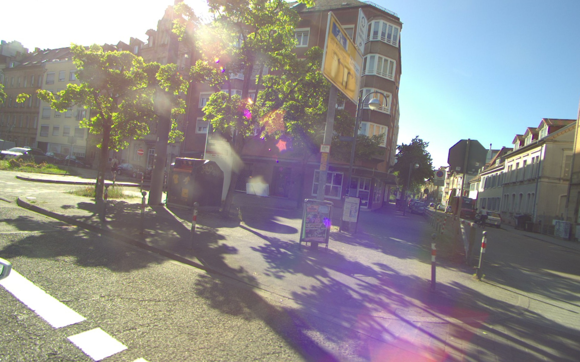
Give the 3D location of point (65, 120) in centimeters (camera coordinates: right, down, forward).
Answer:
(-3462, -1012, 4559)

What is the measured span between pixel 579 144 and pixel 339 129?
21.1 metres

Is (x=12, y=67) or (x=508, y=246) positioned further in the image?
(x=12, y=67)

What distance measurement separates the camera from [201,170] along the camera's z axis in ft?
34.3

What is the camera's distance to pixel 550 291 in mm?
6478

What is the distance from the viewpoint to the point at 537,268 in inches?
358

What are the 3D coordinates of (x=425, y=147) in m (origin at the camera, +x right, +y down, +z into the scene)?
(17.52, -5.19, 39.02)

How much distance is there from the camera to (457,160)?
8.15 meters

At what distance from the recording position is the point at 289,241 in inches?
314

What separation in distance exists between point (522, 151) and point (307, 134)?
103 feet

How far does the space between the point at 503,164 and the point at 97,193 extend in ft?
146

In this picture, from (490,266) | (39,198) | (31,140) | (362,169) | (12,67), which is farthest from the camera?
(12,67)

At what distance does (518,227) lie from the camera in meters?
28.8

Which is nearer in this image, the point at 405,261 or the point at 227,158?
the point at 405,261

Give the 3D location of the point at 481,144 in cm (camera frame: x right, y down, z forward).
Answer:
(498, -113, 780)

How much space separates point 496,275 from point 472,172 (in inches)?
100

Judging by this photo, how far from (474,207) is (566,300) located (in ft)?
134

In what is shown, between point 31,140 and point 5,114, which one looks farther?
point 5,114

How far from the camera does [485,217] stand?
78.8 ft

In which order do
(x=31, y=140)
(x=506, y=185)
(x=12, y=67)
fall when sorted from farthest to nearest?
1. (x=12, y=67)
2. (x=31, y=140)
3. (x=506, y=185)

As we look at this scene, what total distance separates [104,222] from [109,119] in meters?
6.35

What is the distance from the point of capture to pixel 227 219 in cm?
968

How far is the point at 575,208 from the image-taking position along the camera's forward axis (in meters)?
21.7
